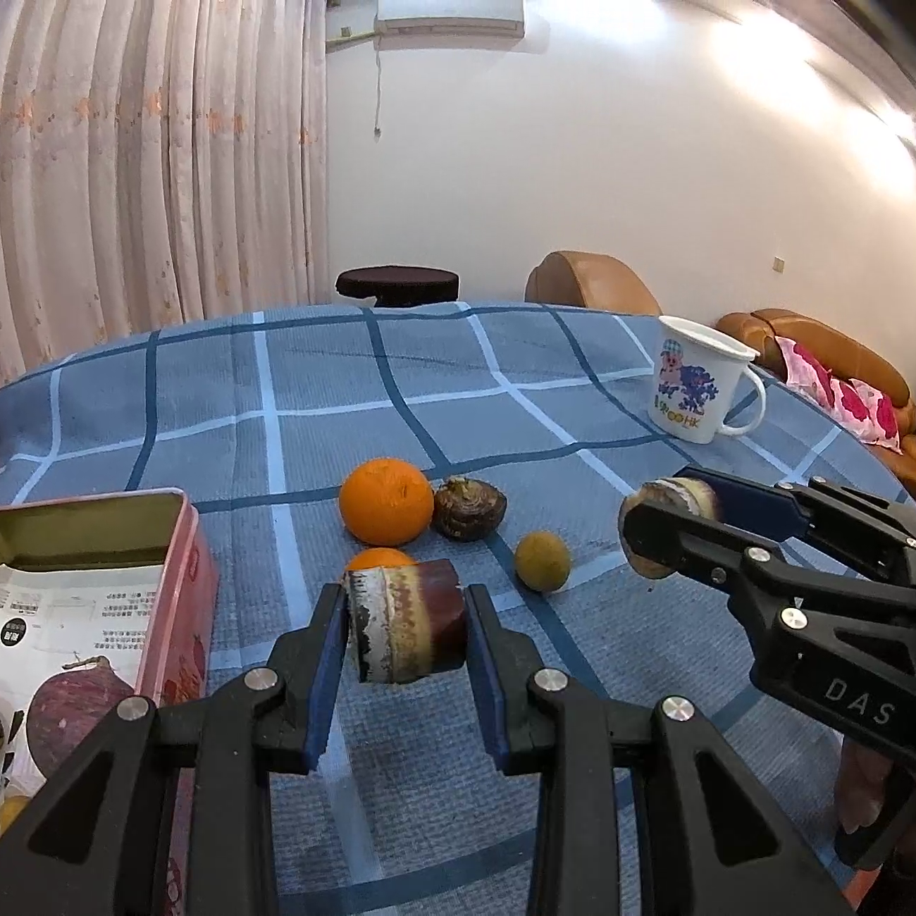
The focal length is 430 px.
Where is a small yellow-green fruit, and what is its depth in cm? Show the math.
Position in the image: (542, 561)
Endpoints: (542, 530), (542, 592)
Apparent size = 592 - 530 = 62 px
Actual size ≈ 2.9 cm
Depth = focal length × actual size / apparent size = 430 × 2.9 / 62 = 20.1 cm
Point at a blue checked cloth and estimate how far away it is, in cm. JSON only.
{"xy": [253, 415], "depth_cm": 32.2}
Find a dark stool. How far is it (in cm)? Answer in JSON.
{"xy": [397, 287], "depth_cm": 190.5}
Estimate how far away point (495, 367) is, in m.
0.397
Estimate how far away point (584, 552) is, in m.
0.214
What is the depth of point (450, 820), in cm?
11.1
